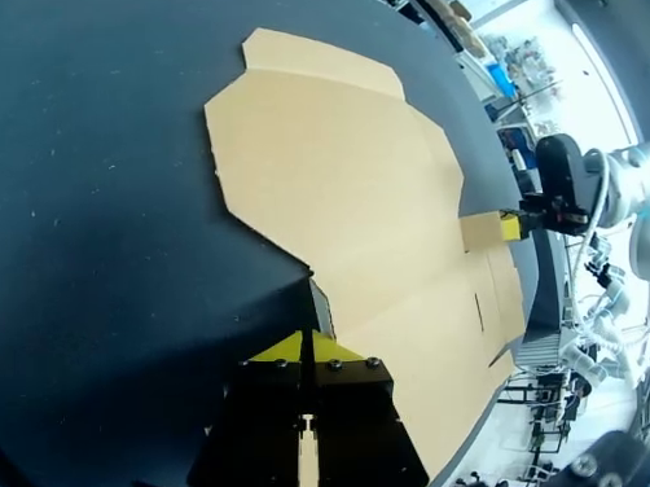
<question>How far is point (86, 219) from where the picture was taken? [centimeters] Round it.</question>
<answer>Around 8 centimeters.</answer>
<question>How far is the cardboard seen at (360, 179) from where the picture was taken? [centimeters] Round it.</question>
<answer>Around 19 centimeters.</answer>
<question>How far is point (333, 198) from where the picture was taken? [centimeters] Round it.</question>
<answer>Around 17 centimeters.</answer>
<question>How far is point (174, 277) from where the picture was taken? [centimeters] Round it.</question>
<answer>Around 10 centimeters.</answer>
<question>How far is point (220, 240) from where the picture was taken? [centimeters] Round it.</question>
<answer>Around 12 centimeters.</answer>
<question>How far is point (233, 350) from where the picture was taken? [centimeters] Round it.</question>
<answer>Around 11 centimeters.</answer>
